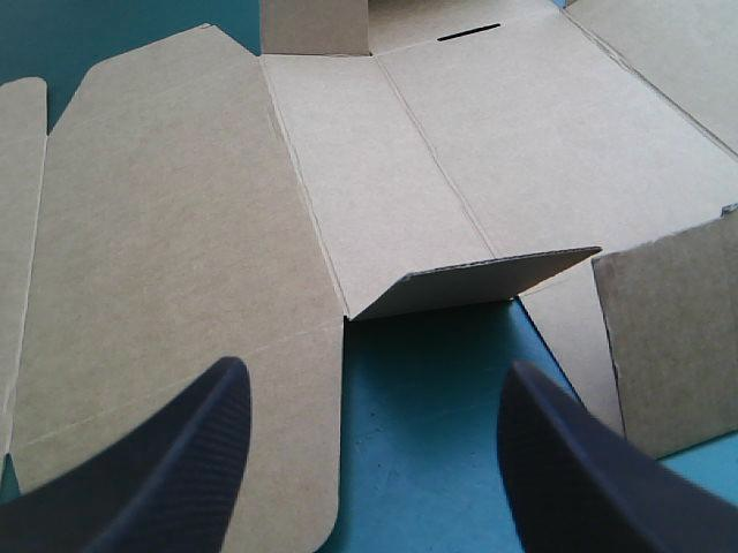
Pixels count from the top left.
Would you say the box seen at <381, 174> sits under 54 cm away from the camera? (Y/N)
Y
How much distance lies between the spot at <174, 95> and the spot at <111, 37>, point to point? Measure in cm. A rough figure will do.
Somewhere around 14 cm.
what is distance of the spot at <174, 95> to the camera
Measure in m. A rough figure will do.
It's about 0.48 m away.
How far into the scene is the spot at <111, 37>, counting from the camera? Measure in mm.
About 563 mm from the camera.
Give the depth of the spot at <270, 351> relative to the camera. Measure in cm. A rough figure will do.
That's 31 cm.
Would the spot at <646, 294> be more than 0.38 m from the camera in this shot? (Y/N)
N
